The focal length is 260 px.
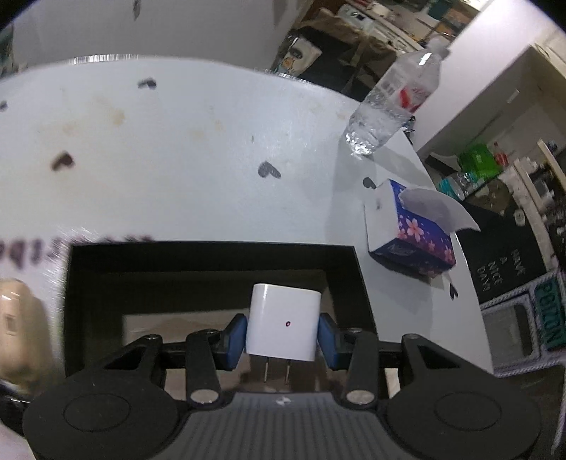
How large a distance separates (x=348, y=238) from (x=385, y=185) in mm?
82

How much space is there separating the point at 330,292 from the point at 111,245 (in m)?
0.171

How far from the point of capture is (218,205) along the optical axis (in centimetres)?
24.6

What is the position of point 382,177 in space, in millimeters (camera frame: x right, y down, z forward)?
(159, -129, 386)

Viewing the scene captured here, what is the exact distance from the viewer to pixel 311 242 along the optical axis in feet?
0.893

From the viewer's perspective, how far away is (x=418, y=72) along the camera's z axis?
25.0cm

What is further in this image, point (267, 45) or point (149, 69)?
point (267, 45)

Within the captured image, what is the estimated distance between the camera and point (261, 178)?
281mm

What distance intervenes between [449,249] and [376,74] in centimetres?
96.3

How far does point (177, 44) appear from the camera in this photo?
26.51 inches

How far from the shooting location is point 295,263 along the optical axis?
0.675 feet

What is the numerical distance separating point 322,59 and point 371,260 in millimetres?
905

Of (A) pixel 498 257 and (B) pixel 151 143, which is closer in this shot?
(B) pixel 151 143

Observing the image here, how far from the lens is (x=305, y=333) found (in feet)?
0.448

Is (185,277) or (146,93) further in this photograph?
(146,93)

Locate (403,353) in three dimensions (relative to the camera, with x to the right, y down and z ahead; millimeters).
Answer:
(46, 36, 88)

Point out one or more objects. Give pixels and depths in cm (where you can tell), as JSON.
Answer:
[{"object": "open black box", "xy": [212, 258], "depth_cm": 16.9}, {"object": "beige earbud case", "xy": [17, 326]}, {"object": "white plug charger", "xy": [283, 327], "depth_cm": 13.6}]

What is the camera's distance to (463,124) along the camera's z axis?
46.52 inches
